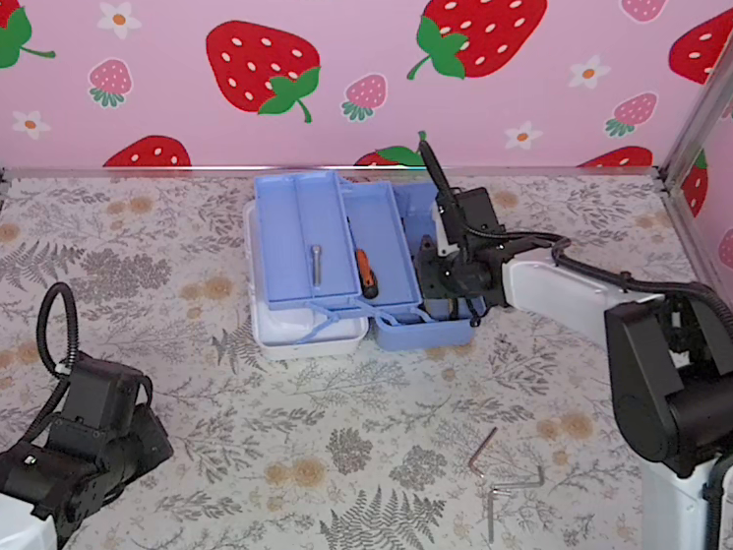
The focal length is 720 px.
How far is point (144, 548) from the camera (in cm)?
85.0
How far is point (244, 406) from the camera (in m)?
0.969
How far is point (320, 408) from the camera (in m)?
0.967
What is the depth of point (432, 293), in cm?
95.5
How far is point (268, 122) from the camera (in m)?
1.191
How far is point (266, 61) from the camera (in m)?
1.113
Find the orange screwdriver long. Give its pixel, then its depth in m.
(366, 269), 1.000 m
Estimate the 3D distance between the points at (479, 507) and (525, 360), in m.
0.228
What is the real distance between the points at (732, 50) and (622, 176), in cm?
26.8
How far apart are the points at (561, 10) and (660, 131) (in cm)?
31.9
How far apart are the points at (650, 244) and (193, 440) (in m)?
0.777
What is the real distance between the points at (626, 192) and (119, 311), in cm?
85.6
